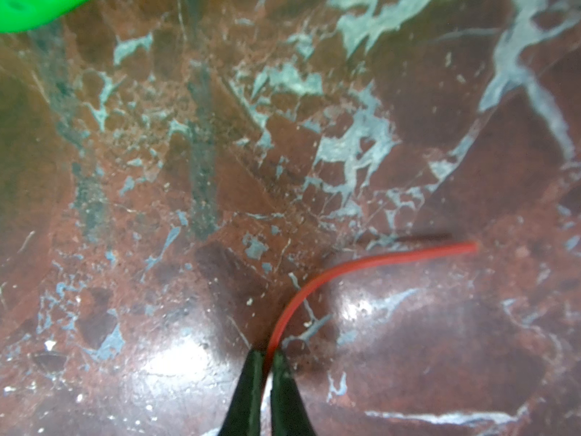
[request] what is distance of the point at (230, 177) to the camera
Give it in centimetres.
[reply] 8.4 centimetres
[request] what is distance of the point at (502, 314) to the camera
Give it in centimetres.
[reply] 9.9 centimetres
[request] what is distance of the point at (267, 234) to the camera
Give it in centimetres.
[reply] 8.8 centimetres
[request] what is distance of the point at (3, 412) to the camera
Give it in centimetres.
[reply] 9.2 centimetres
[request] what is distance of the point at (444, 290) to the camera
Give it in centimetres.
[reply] 9.6 centimetres
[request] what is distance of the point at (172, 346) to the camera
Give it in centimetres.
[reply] 9.3 centimetres
